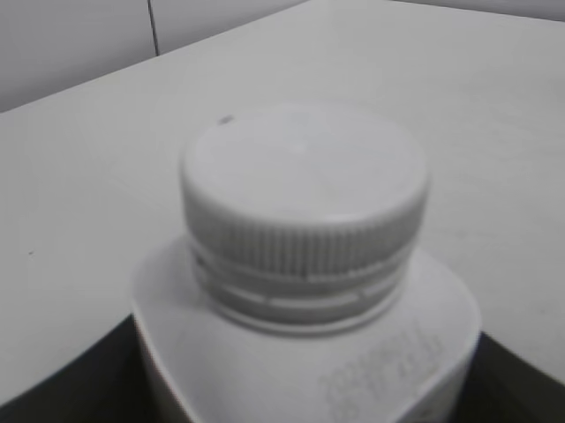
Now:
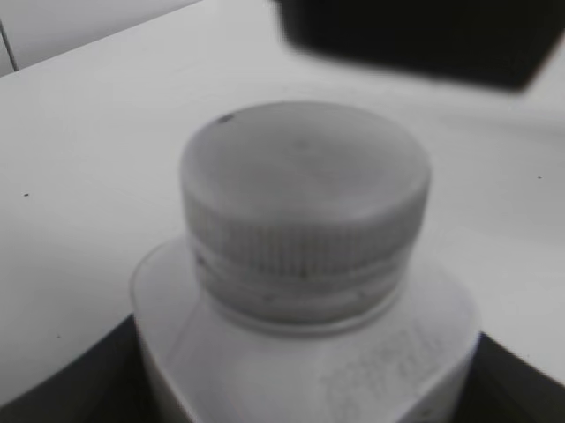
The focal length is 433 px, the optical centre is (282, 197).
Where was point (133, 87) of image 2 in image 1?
[264, 74]
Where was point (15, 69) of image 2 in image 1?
[156, 53]
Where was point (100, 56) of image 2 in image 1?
[229, 46]
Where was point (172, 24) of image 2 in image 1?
[289, 20]
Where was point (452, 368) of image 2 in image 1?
on the gripper
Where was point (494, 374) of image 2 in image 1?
on the gripper
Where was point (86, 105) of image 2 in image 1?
[225, 87]
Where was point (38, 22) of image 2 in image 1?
[177, 13]
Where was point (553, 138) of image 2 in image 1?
out of view
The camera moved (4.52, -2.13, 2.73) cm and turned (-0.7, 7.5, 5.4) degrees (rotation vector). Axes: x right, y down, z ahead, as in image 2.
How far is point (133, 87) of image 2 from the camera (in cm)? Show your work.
Match in image 1: (264, 74)
Lens distortion: small
With the camera's turn undone = (264, 74) rotated by (0.7, -7.5, -5.4) degrees = (194, 71)
Disparity in x = 194 - 133 = 61 px
Pixels from centre = 194 - 282 = -88 px
Depth = (focal length × move right - pixels from centre × move ahead) / disparity = (433 × 4.52 - (-88) × 2.73) / 61 = (1957.16 - (-240.24)) / 61 = 2197.4 / 61 = 36.0 cm
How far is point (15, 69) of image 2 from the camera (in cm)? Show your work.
Match in image 1: (156, 53)
Lens distortion: small
With the camera's turn undone = (156, 53) rotated by (0.7, -7.5, -5.4) degrees = (77, 56)
Disparity in x = 77 - 15 = 62 px
Pixels from centre = 77 - 282 = -205 px
Depth = (focal length × move right - pixels from centre × move ahead) / disparity = (433 × 4.52 - (-205) × 2.73) / 62 = (1957.16 - (-559.65)) / 62 = 2516.81 / 62 = 40.6 cm
